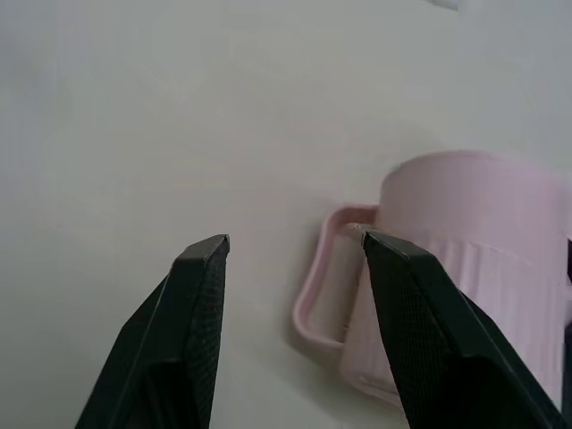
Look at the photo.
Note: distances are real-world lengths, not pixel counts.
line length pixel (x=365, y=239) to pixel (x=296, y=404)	0.110 meters
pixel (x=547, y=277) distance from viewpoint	0.131 meters
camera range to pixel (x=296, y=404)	0.170 meters
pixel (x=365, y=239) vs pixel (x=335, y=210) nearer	pixel (x=365, y=239)
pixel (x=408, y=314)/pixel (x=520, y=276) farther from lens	pixel (x=520, y=276)
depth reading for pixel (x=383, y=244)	0.086 meters
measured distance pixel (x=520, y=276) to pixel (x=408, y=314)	0.085 meters
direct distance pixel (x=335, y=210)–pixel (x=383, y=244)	0.118 meters
